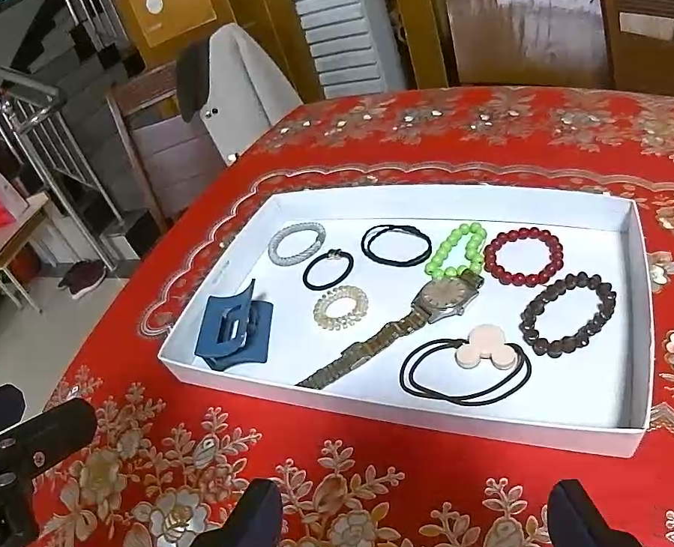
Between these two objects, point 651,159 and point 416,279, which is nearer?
point 416,279

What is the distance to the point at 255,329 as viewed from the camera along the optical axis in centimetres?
35.1

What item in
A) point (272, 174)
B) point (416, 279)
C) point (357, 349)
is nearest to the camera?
point (357, 349)

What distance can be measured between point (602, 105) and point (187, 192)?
3.137 ft

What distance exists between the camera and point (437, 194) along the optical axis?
0.39 metres

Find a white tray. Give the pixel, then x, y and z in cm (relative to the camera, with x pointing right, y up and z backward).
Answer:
(641, 318), at (18.8, -2.1, -24.3)

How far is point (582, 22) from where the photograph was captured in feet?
2.58

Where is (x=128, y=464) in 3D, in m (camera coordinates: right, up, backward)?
(-0.168, -0.138, -0.313)

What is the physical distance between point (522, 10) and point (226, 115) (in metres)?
0.69

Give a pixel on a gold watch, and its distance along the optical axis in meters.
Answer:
[405,321], 0.322 meters

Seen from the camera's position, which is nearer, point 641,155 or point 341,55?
point 641,155

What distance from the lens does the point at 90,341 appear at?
45.9 centimetres

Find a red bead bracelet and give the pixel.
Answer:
[525, 258]

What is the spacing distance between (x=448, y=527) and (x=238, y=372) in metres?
0.20

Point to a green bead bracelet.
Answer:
(457,250)

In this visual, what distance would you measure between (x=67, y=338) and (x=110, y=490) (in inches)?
81.89

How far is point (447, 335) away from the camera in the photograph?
303 millimetres

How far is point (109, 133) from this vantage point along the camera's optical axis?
2.32 metres

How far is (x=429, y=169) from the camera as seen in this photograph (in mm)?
480

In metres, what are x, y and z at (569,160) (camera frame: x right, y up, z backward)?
(0.232, 0.127, -0.428)

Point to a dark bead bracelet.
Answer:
[570,314]

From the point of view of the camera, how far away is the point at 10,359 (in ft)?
7.06
